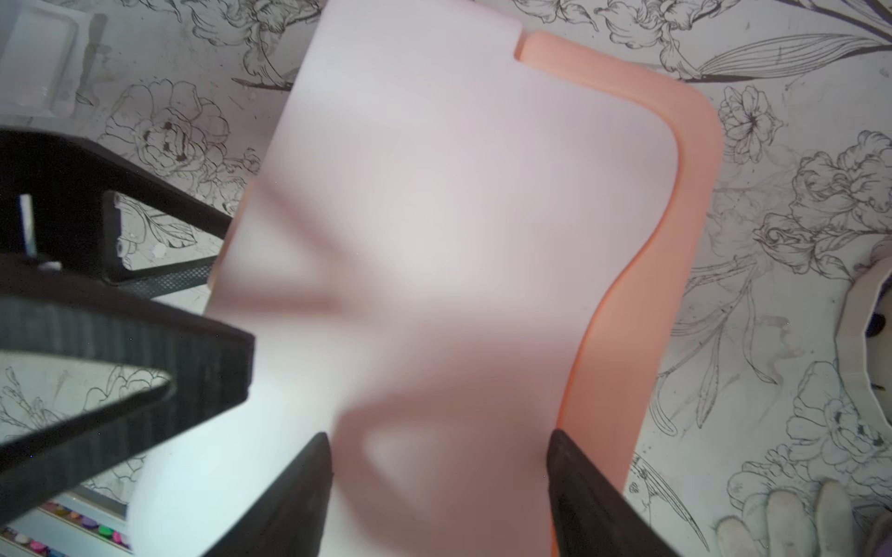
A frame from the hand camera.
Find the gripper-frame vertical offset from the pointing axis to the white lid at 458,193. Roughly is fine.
Up: 0.06 meters.
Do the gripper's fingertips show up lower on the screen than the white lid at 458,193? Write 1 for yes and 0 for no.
1.
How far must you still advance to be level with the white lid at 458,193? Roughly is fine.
0.04 meters.
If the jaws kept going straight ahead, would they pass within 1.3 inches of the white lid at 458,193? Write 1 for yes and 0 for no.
0
